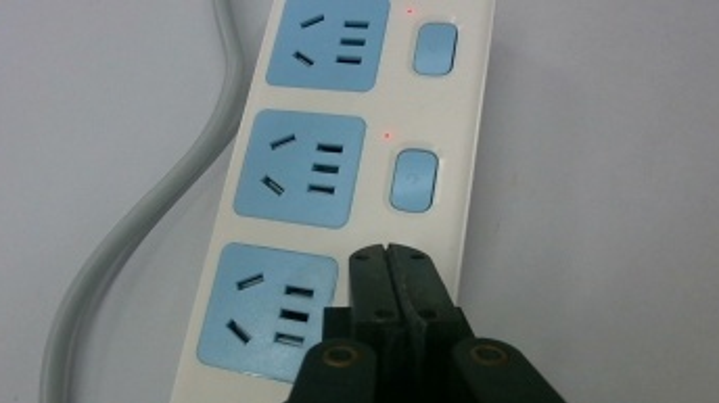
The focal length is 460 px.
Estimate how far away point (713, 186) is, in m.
0.142
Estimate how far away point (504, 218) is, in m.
0.149
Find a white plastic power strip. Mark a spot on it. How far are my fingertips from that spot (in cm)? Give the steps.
Where the fingertips would meet: at (387, 280), depth ≈ 11.4 cm
White plastic power strip: at (345, 157), depth ≈ 13.0 cm
Forward = object depth - fingertip depth = 13.0 - 11.4 = 1.6 cm
Right of the fingertips ≈ -1.0 cm
Down from the fingertips ≈ -3.4 cm
Distance = √(forward² + right² + down²) = √(1.6² + (-1.0)² + (-3.4)²) = 3.9 cm
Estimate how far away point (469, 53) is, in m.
0.133
